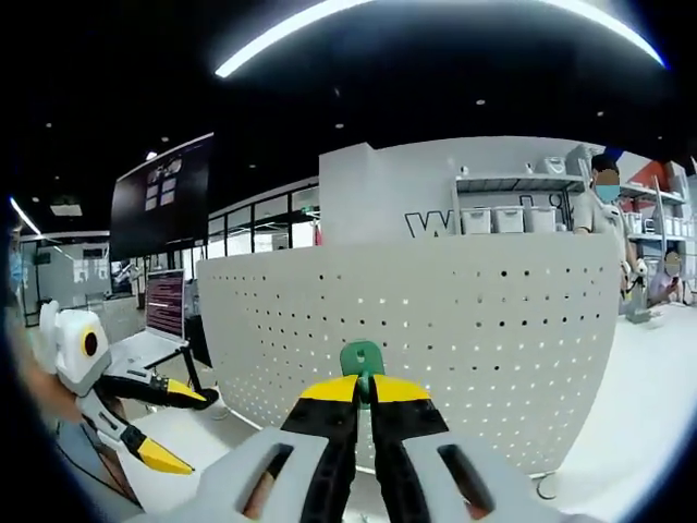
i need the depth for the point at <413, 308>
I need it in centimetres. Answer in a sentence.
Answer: From where the picture was taken, the point at <413, 308> is about 23.5 cm away.
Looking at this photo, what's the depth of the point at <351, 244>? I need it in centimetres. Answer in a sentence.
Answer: In camera coordinates, the point at <351, 244> has a depth of 25.9 cm.
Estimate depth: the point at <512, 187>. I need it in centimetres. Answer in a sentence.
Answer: In this image, the depth of the point at <512, 187> is roughly 201.1 cm.
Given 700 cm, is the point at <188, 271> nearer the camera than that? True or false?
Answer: true
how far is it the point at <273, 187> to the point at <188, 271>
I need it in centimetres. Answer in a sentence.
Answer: The estimated distance from the point at <188, 271> to the point at <273, 187> is 270.5 cm.
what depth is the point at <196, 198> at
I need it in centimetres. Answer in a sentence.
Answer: From the viewpoint of this photo, the point at <196, 198> is 50.9 cm away.
